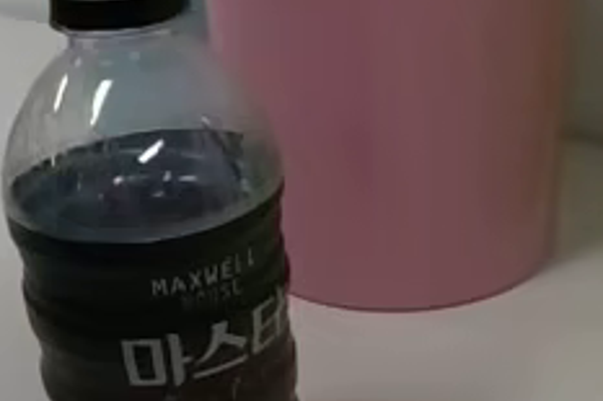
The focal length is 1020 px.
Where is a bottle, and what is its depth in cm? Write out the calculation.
Pixel: (164, 283)
Edges: (23, 288), (283, 231)
Size in the image = √((283 - 23)² + (288 - 231)²) = 266 px
Real size ≈ 6.4 cm
Distance from the camera = focal length · real size / size in the image = 1020 · 6.4 / 266 = 24.5 cm
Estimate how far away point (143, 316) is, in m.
0.23
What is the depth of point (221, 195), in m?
0.23
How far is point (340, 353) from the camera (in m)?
0.40
